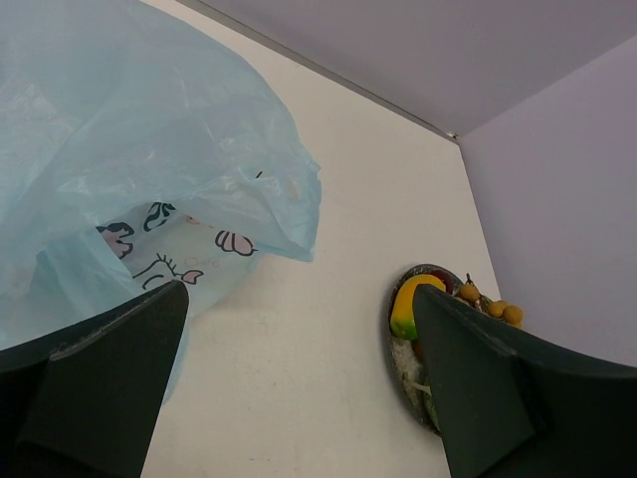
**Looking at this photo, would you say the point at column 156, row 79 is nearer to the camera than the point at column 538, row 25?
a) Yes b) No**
a

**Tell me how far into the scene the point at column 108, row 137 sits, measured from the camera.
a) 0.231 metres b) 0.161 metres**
a

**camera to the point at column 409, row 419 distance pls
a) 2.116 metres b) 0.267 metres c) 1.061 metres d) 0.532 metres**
d

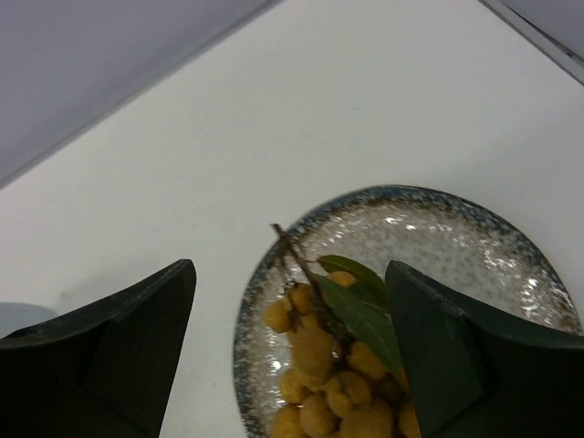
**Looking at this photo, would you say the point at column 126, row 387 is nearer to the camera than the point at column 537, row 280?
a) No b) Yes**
b

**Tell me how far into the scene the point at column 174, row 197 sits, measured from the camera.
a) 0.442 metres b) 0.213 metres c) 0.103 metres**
a

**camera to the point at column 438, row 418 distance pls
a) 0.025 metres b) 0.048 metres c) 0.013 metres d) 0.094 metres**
d

